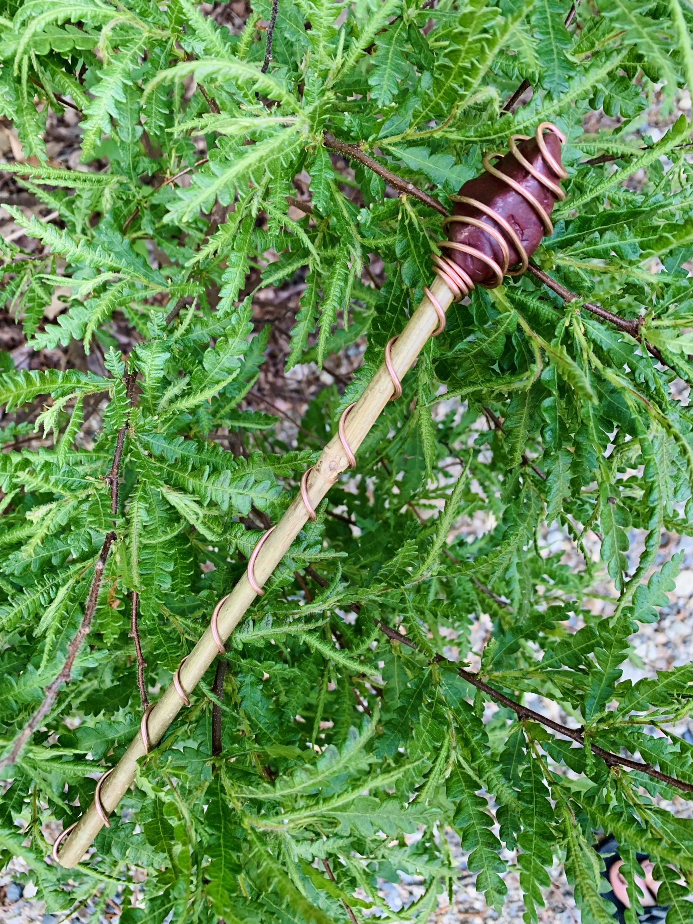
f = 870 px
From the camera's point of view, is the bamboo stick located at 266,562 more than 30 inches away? no
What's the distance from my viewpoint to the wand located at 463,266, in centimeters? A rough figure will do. roughly 31 centimeters
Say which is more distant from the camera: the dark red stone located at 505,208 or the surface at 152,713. the surface at 152,713
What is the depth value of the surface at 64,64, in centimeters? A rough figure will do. roughly 39 centimeters
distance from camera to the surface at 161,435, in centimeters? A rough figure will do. roughly 35 centimeters
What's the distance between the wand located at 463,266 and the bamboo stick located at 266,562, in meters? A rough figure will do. roughly 0.14 meters
